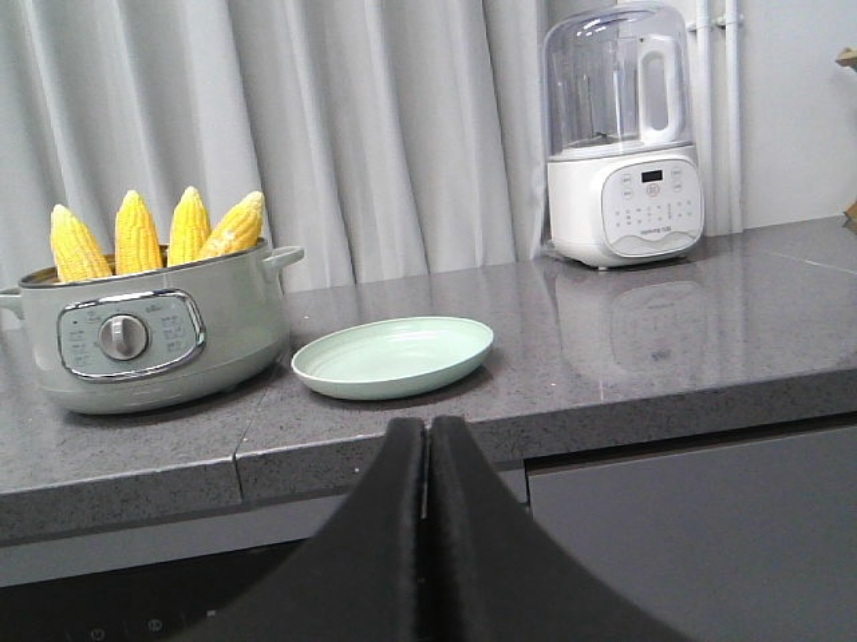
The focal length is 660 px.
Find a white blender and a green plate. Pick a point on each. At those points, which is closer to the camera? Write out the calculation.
White blender: at (623, 141), depth ≈ 97.1 cm
Green plate: at (391, 356), depth ≈ 68.3 cm
Depths: 68.3 < 97.1
Closer: green plate
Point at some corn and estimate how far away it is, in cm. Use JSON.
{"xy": [149, 230], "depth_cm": 75.9}
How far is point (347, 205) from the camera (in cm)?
112.6
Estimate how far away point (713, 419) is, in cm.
53.6
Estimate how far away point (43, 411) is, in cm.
68.0
